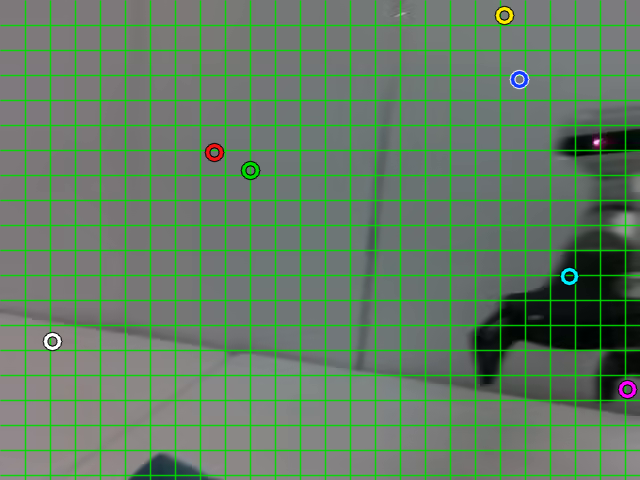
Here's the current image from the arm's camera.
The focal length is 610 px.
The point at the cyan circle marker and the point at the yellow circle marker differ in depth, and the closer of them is the point at the cyan circle marker.
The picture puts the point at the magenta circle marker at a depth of 0.773 meters.
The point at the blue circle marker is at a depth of 0.745 meters.
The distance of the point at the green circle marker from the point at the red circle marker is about 0.062 meters.
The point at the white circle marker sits 0.912 meters from the camera.
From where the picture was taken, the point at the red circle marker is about 0.886 meters away.
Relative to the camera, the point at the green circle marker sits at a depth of 0.873 meters.
